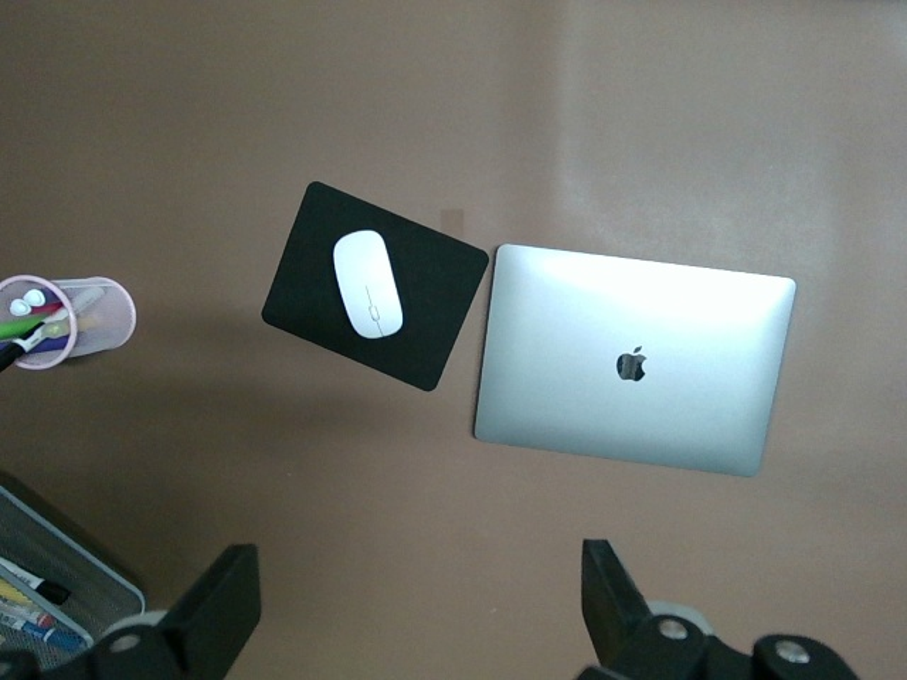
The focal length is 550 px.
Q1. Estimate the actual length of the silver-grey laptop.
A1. About 30.0 cm.

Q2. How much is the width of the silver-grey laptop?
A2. About 21.1 cm.

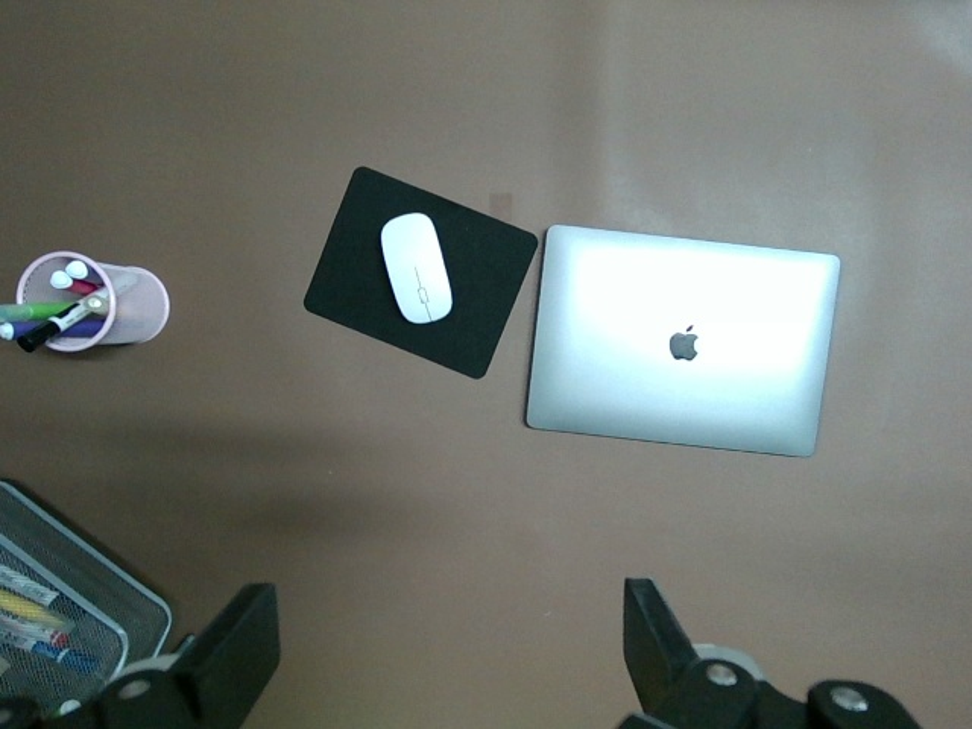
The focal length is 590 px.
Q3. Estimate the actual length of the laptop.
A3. About 30.1 cm.

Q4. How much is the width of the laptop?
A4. About 20.8 cm.

